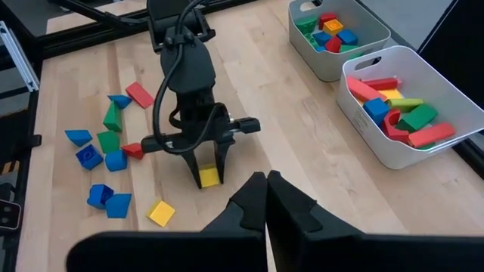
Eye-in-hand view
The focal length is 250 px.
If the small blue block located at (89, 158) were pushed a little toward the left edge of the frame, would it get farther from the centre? yes
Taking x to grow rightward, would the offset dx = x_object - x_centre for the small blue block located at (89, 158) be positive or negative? negative
